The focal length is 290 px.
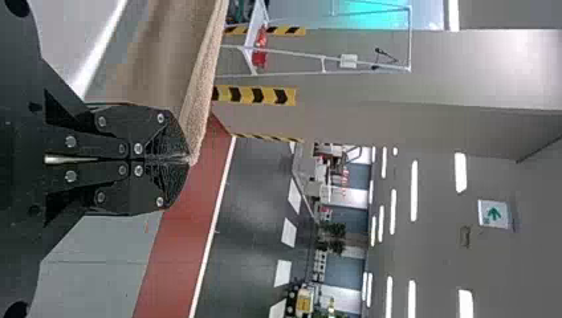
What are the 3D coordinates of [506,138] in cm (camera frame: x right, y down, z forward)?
(168.5, -14.7, 216.6)

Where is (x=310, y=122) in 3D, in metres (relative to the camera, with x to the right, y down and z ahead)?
(0.218, -0.301, 2.465)

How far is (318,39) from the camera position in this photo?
233.5 centimetres

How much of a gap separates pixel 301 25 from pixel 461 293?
3357 mm

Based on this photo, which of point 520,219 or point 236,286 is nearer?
point 520,219

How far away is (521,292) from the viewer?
2.29 m

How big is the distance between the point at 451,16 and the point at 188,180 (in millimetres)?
5008

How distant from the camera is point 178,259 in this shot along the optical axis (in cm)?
228.7

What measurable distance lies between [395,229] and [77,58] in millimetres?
8131

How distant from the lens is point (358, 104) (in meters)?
2.09

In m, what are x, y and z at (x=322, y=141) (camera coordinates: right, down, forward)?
(0.360, -0.160, 2.774)

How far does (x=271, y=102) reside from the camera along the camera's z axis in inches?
88.24

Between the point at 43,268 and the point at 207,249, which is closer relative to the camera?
the point at 43,268

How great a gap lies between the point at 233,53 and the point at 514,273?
299.2 cm

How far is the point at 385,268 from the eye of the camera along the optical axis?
855.0cm

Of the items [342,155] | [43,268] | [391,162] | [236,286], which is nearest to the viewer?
[43,268]

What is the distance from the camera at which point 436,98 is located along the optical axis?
1.96 metres

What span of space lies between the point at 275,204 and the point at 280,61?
3.44m

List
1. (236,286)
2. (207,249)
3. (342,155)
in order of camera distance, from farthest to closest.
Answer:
(342,155)
(236,286)
(207,249)

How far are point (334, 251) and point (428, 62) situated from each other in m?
13.00

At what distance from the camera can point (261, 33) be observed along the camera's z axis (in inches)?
84.37

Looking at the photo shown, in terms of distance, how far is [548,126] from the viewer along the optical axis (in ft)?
6.38

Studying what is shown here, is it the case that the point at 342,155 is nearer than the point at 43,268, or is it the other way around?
the point at 43,268
